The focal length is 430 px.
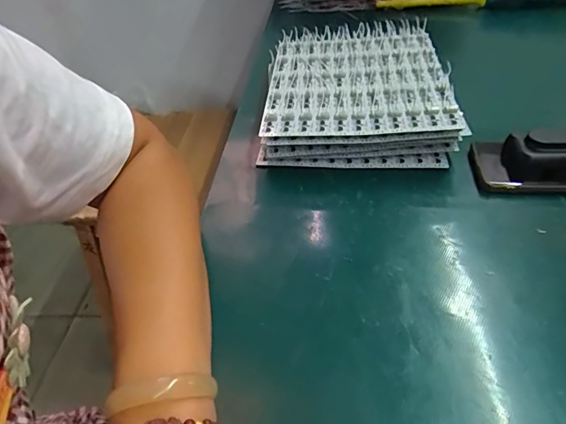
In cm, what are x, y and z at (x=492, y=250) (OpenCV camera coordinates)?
(17.2, 3.2, 34.8)

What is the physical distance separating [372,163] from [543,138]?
0.16m

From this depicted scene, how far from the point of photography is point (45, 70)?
264 millimetres

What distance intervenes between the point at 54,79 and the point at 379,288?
10.49 inches

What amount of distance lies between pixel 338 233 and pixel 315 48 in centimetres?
30.0

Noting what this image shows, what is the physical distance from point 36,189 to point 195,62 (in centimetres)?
130.2

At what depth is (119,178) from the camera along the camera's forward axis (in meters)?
0.32

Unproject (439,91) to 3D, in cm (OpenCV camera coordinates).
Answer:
(16.6, -12.8, 45.2)

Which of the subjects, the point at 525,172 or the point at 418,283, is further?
the point at 525,172

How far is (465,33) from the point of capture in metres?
0.74

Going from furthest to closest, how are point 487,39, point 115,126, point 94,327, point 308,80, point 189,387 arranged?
point 94,327
point 487,39
point 308,80
point 115,126
point 189,387

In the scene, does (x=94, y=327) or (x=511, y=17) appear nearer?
(x=511, y=17)

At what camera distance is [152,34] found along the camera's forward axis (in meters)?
1.47

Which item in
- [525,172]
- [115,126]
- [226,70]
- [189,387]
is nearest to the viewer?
[189,387]

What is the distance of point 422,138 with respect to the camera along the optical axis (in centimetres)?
41.8

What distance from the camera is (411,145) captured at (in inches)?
16.86

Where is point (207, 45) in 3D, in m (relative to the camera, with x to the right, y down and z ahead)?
(-0.246, -0.544, 1.408)

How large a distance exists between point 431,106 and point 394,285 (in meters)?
0.20

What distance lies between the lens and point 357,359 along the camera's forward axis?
0.949 feet

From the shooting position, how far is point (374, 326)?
30.8 centimetres

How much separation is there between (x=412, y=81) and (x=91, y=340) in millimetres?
990

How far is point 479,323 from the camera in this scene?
301 millimetres

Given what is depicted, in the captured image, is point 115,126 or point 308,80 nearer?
point 115,126
